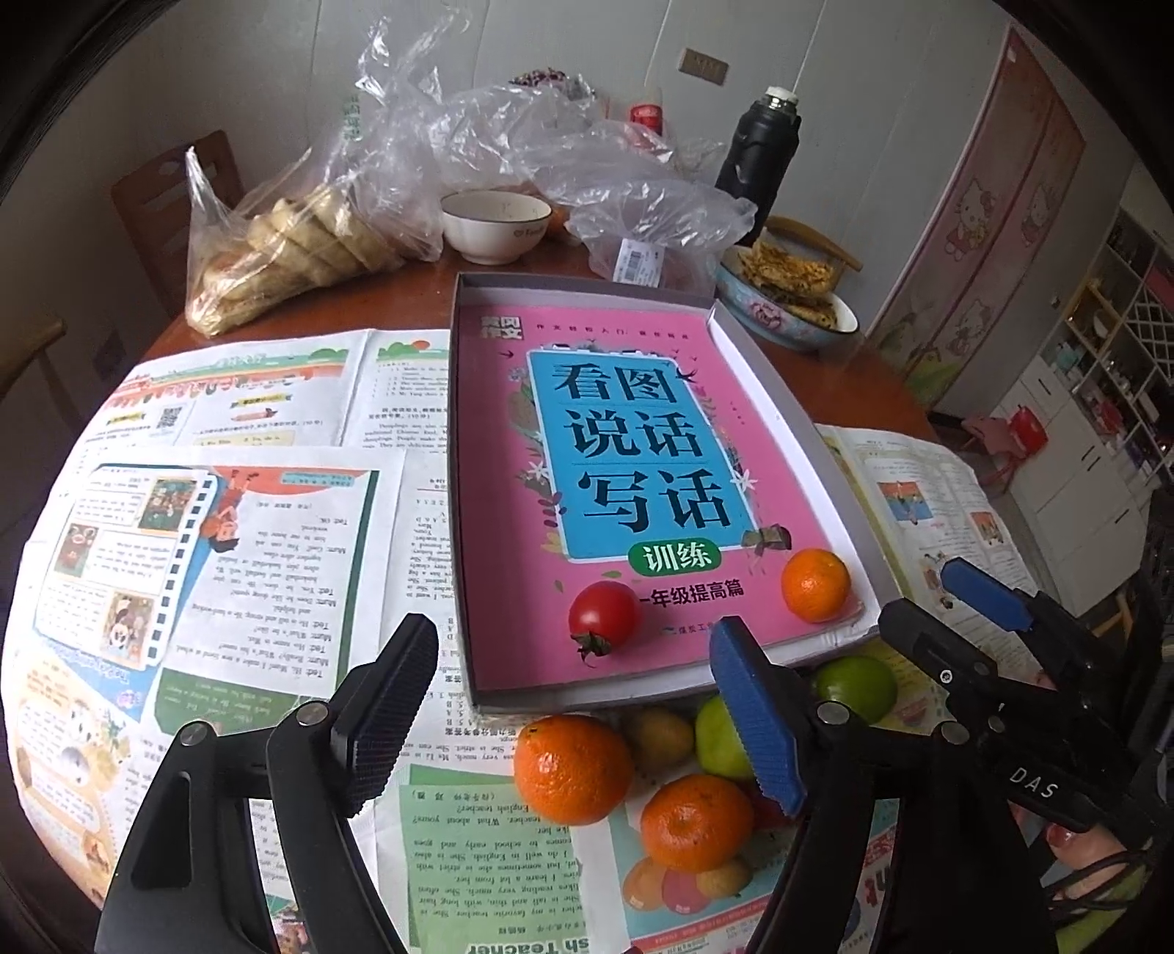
Operator: Test: the red tomato at <602, 615> width greater than 14mm?
(a) Yes
(b) No
Robot: (a) Yes
Operator: Given the small orange at <815, 585> and the white bowl at <495, 223>, return the one farther from the camera.
(a) the small orange
(b) the white bowl
Robot: (b) the white bowl
